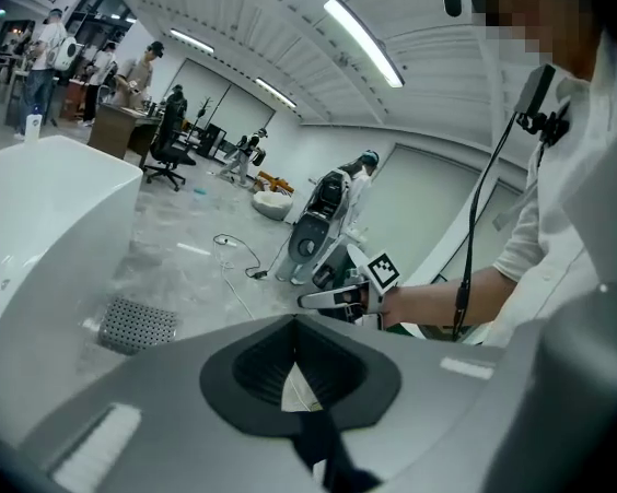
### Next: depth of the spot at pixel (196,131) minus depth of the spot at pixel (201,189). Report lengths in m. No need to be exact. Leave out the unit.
1.6

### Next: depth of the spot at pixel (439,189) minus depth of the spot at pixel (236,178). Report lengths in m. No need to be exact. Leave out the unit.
-2.4

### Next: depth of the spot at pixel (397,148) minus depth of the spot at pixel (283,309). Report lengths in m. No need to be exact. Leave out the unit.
1.1

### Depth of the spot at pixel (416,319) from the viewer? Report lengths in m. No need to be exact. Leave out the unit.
0.3

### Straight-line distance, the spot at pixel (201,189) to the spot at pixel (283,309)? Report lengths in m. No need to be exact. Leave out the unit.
2.4

